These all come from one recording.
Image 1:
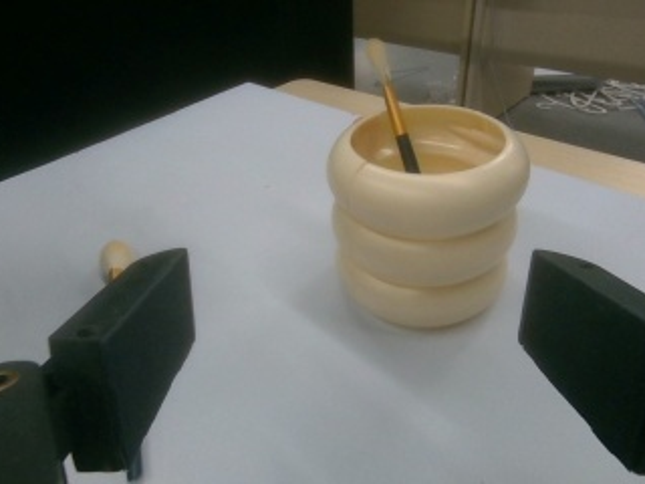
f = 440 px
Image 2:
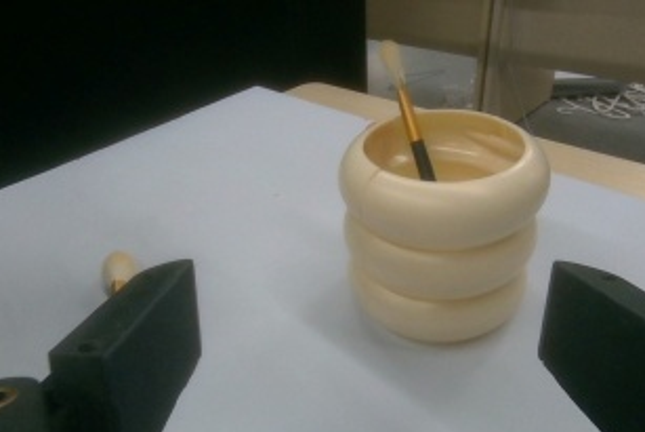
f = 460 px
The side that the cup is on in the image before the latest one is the right.
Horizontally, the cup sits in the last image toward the right.
